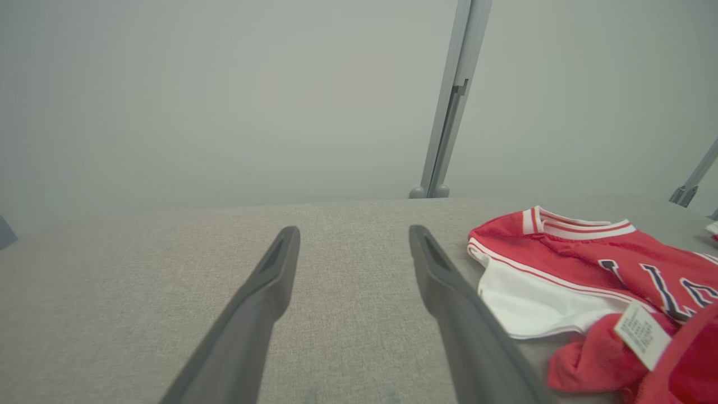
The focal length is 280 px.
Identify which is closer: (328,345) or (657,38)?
(328,345)

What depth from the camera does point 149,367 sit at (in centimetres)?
17.4

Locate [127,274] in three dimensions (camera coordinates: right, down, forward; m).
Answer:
(-0.210, 0.054, 0.244)

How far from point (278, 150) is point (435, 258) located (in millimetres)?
564

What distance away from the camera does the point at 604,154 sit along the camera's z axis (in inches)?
31.07

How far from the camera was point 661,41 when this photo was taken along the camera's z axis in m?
0.627

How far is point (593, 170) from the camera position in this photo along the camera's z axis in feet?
2.676

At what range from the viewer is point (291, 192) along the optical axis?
0.652 metres

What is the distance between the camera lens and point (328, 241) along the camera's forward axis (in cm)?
29.9

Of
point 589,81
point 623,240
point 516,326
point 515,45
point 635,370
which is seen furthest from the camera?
point 589,81

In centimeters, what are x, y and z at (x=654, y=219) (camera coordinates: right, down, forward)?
(45.1, 0.8, 40.3)

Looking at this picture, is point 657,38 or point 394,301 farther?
point 657,38

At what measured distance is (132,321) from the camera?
201mm

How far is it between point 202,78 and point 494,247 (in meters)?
0.551

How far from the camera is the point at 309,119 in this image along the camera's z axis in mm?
573

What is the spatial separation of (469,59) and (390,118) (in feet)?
0.680

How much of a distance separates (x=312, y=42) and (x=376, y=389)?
0.548 metres

